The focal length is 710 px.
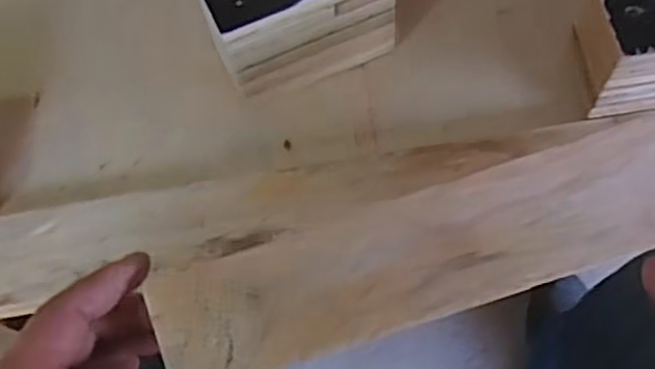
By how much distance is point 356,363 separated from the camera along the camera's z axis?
1.024 metres

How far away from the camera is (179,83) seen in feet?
1.696

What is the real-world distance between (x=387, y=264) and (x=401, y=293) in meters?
0.015

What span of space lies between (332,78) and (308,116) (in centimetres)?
3.7

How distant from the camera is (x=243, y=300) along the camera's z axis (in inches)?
12.91

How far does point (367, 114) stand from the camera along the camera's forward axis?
19.90 inches

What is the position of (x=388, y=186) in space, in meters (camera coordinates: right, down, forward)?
(0.039, 0.001, 0.453)

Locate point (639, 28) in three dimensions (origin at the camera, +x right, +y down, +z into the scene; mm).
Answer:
(184, -92, 411)

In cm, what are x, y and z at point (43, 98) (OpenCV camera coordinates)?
(-21.1, -6.4, 52.3)

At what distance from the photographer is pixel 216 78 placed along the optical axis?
1.686ft

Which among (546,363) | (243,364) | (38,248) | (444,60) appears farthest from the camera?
(546,363)

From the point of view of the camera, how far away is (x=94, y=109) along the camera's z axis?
515 mm

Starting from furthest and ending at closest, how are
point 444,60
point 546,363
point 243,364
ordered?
point 546,363
point 444,60
point 243,364

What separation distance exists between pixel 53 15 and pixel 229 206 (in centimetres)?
22.5

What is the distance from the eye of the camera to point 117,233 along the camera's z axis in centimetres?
45.6

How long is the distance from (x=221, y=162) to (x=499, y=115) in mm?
196

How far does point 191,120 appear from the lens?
504 mm

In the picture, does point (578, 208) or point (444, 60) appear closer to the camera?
point (578, 208)

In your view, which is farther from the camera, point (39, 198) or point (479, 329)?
point (479, 329)

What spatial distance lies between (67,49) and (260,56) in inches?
7.00

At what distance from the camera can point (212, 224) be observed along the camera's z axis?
45.7 centimetres

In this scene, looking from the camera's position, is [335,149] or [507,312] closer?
[335,149]

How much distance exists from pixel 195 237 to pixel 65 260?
8.2 centimetres
